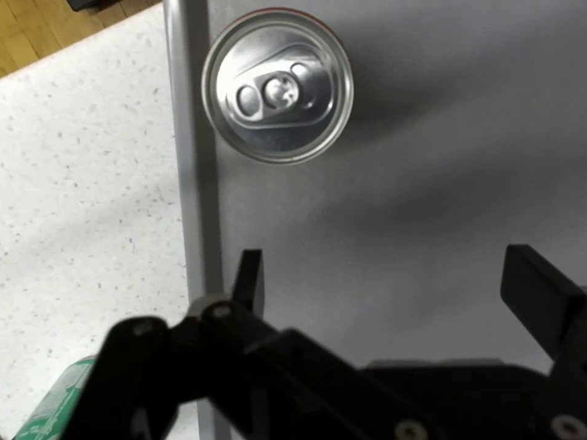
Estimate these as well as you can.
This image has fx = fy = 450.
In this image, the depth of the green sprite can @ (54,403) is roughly 10.6 inches.
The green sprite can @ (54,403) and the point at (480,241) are 11.2 inches apart.
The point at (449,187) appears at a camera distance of 11.0 inches.
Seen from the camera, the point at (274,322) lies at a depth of 12.2 inches.
